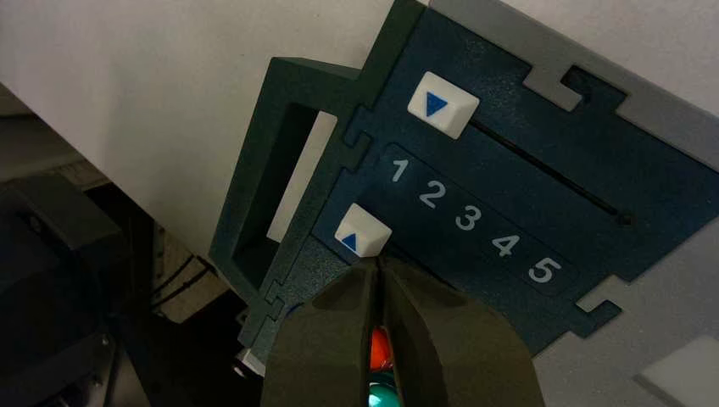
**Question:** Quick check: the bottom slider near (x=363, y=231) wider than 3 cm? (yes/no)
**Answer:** No.

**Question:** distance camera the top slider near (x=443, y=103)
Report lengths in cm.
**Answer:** 10.4 cm.

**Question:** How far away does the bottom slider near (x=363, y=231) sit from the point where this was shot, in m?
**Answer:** 0.139 m.

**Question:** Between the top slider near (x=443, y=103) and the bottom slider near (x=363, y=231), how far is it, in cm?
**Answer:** 5.8 cm.

